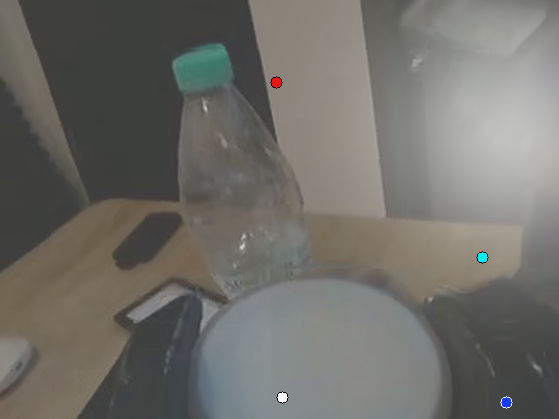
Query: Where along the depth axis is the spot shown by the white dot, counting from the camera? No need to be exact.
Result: 88 mm, roughly.
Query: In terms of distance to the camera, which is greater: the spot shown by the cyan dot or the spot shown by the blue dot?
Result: The spot shown by the cyan dot.
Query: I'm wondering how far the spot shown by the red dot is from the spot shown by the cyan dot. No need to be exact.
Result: Roughly 458 mm in a straight line.
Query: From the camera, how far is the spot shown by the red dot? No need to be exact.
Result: Looks like 907 mm.
